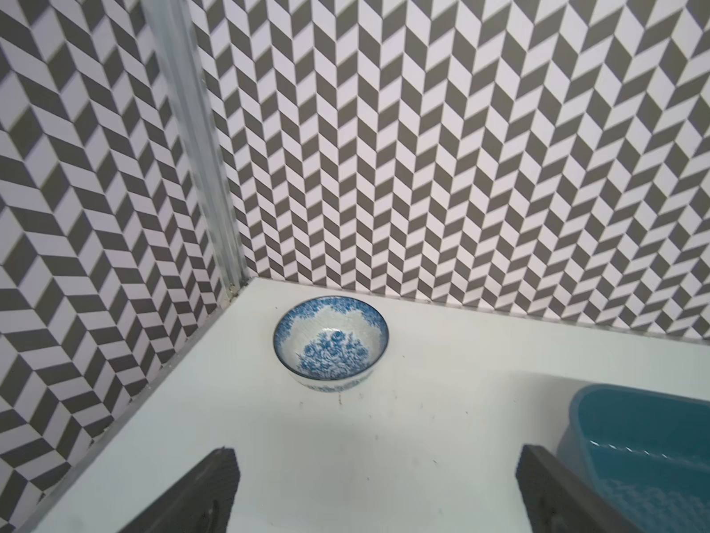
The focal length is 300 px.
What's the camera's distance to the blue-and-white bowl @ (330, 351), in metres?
0.371 m

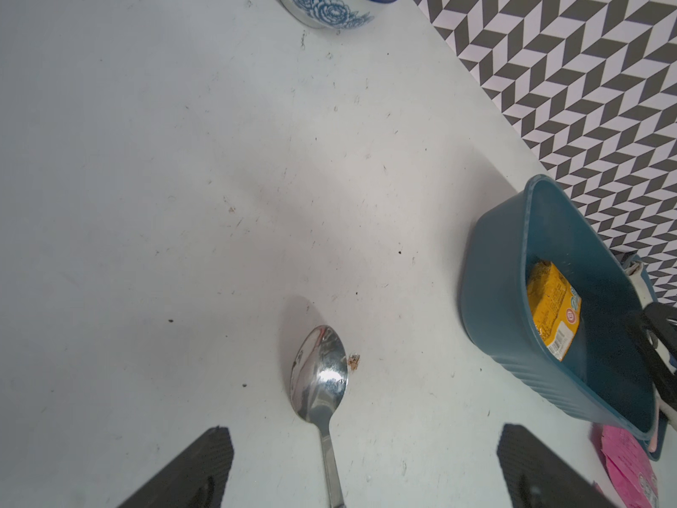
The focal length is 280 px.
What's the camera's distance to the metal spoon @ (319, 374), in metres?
0.144 m

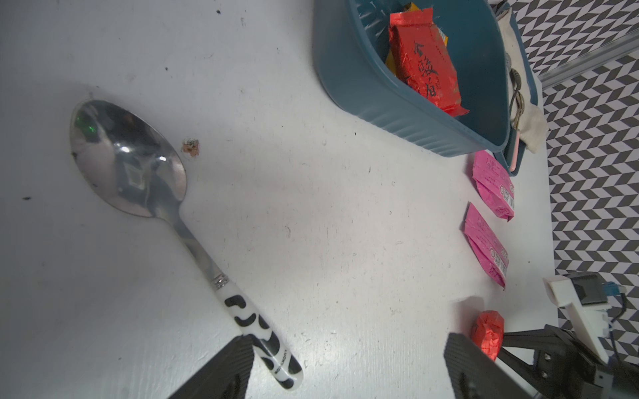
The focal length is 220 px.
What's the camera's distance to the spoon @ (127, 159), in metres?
0.103 m

